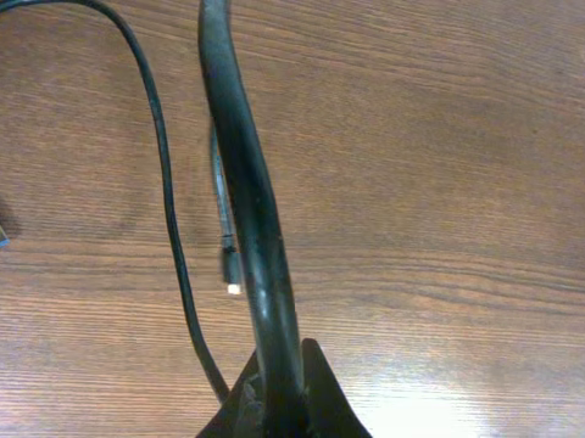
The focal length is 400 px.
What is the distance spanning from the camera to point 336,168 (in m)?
0.285

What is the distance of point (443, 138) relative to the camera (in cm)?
30.4

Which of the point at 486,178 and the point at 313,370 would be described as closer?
the point at 313,370

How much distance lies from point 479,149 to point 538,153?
55mm

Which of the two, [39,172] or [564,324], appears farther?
[564,324]

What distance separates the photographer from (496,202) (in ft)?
1.013

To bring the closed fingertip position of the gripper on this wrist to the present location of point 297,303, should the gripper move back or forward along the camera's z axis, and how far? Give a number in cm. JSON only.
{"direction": "forward", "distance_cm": 17.6}

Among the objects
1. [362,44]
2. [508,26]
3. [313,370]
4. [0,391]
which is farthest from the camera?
[508,26]

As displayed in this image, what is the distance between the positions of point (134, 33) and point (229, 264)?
16.7cm

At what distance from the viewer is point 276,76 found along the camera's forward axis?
0.281 metres

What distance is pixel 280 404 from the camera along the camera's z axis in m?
0.063

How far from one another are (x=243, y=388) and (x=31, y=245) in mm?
230

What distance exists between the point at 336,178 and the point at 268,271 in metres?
0.227

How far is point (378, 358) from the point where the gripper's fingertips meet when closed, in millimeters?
205

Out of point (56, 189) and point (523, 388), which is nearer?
point (56, 189)

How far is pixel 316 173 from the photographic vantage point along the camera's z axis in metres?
0.281

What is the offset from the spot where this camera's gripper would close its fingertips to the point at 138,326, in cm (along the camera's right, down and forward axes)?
(-9.7, 3.4, 15.5)

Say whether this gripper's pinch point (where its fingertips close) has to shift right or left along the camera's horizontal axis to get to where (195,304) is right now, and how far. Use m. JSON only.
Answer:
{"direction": "left", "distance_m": 0.063}

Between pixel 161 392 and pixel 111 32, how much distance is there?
0.237 m

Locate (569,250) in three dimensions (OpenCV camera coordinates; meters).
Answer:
(0.227, 0.025, 0.319)

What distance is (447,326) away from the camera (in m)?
0.292

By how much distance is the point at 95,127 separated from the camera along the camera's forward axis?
0.835 ft

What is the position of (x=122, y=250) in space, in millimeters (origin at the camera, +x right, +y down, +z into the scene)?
(-108, 20, 252)

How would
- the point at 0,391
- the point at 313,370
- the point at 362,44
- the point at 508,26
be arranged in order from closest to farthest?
the point at 313,370, the point at 0,391, the point at 362,44, the point at 508,26

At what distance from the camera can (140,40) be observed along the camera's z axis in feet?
0.867

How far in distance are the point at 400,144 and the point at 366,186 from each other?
0.142 feet

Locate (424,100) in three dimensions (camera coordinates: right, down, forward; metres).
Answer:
(0.102, -0.091, 0.303)
